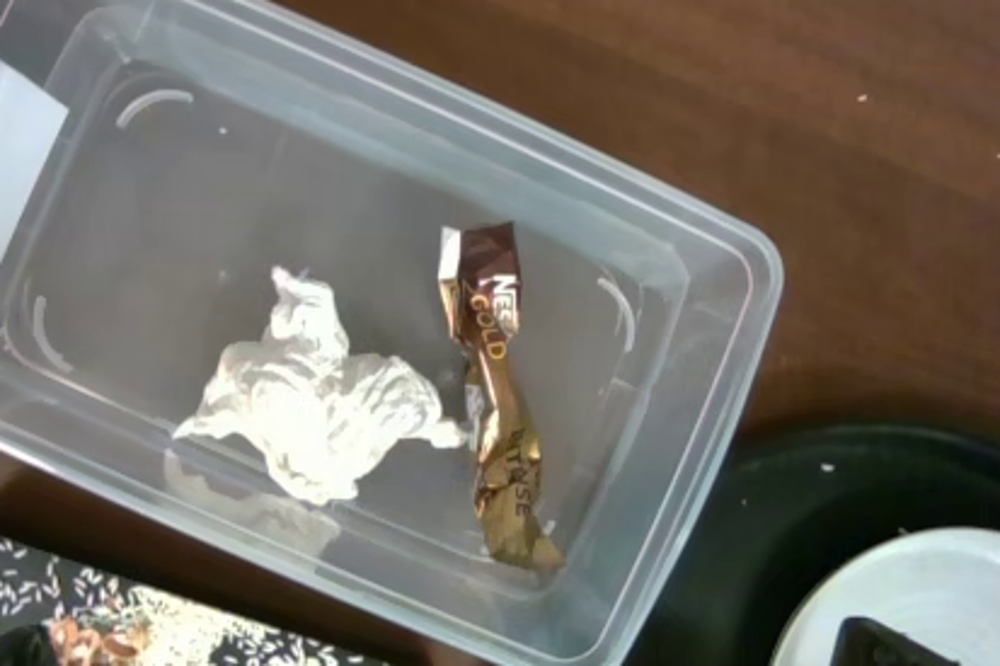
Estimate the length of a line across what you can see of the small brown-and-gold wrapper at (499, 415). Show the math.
Physical size ≈ 15.2 cm
Opposite edges: (473, 232), (522, 567)
Size in pixels = √((522 − 473)² + (567 − 232)²) = 339 px
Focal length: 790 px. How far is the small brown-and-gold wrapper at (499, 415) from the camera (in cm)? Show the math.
Depth = focal length × physical size / size in pixels = 790 × 15.2 / 339 = 35.4 cm
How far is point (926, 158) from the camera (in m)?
0.40
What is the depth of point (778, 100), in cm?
39.6
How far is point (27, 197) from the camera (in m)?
0.36
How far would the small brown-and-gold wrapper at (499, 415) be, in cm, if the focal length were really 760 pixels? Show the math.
Depth = focal length × physical size / size in pixels = 760 × 15.2 / 339 = 34.1 cm
